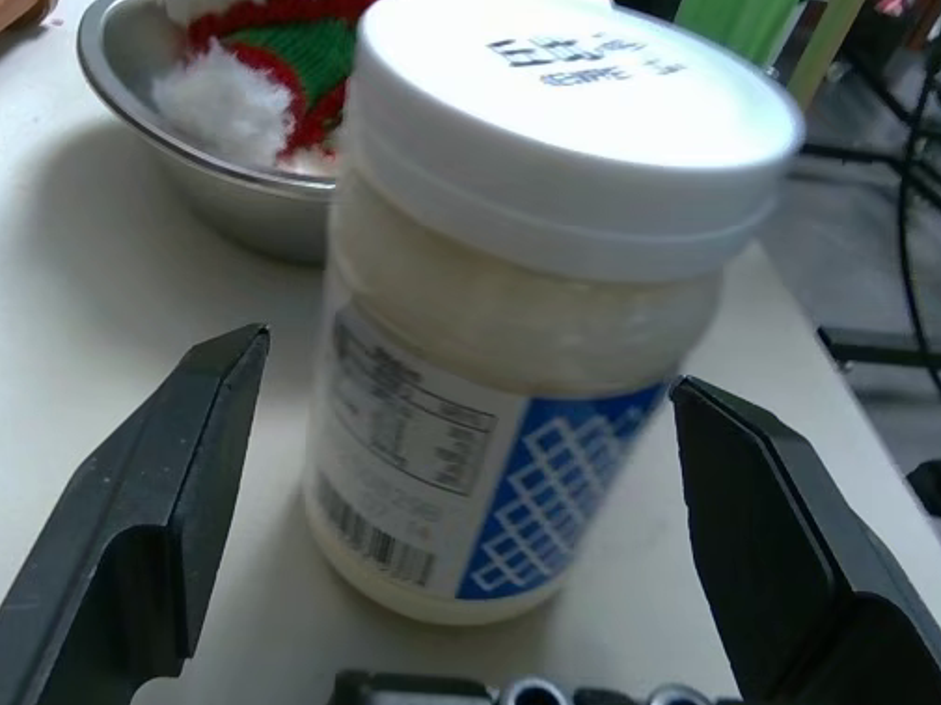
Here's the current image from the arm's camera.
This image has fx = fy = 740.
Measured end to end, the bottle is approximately 4.4 inches.
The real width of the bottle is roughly 2.1 inches.
